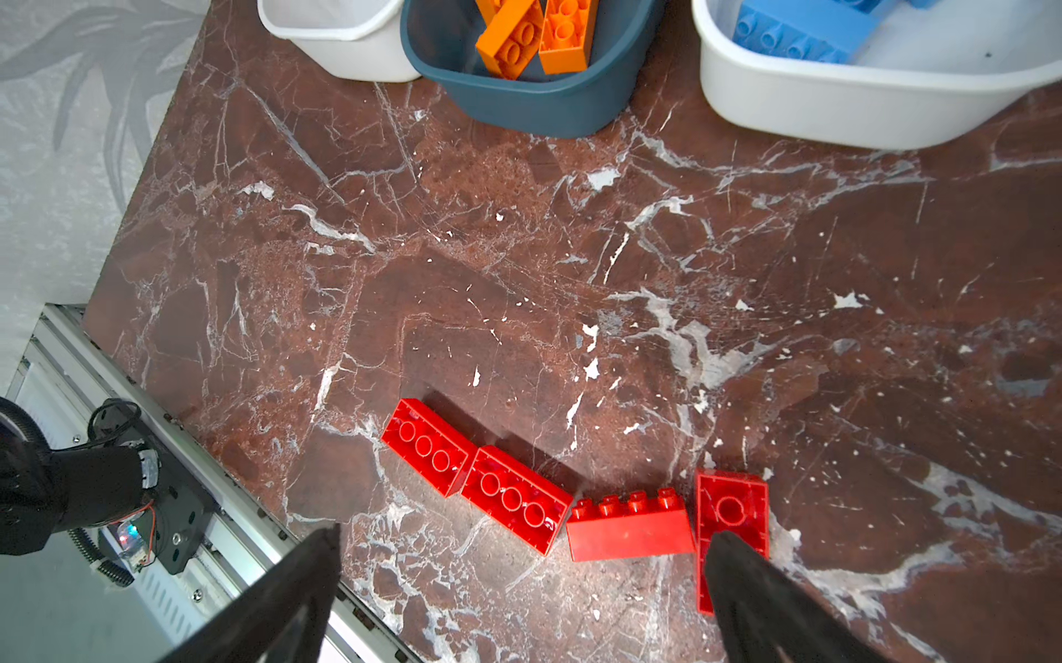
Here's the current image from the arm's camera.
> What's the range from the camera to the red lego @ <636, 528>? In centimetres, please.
19.5 centimetres from the camera.
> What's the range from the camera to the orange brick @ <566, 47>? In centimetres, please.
25.9 centimetres from the camera.
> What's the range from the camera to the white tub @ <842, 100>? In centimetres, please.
17.6 centimetres from the camera.
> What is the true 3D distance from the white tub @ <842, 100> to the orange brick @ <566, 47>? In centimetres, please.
approx 16.7 centimetres
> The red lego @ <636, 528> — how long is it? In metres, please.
It measures roughly 0.062 metres.
